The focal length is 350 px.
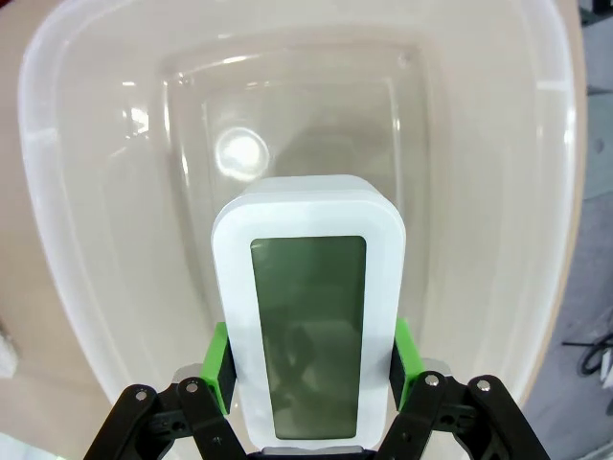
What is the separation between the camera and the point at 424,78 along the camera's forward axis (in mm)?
181

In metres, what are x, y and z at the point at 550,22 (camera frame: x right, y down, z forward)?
(0.086, -0.076, 0.084)

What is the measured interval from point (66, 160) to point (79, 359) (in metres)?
0.260

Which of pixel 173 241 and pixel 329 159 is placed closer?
pixel 329 159

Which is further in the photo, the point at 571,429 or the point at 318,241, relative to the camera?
the point at 571,429

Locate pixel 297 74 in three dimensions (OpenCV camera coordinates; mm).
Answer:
(-5, -94, 186)

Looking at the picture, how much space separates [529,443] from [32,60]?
0.680 ft

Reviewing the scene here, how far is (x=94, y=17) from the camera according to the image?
96mm

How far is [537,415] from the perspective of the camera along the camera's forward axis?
161.1 cm

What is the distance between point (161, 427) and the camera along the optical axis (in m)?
0.094

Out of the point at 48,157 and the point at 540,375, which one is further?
the point at 540,375

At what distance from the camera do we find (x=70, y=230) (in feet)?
0.419

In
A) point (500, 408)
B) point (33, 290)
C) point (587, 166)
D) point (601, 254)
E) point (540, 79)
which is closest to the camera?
point (500, 408)

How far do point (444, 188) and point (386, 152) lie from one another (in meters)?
0.042

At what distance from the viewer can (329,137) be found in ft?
0.653

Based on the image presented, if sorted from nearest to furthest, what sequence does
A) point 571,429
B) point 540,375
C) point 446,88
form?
point 446,88 → point 540,375 → point 571,429

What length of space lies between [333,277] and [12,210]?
291mm

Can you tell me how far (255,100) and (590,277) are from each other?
1754 mm

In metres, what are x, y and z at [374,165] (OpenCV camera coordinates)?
(0.040, -0.043, 0.204)

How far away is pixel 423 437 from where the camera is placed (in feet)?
0.255

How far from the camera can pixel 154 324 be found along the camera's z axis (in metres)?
0.259

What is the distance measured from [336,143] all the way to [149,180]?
0.124 m

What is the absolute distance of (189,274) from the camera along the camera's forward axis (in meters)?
0.238
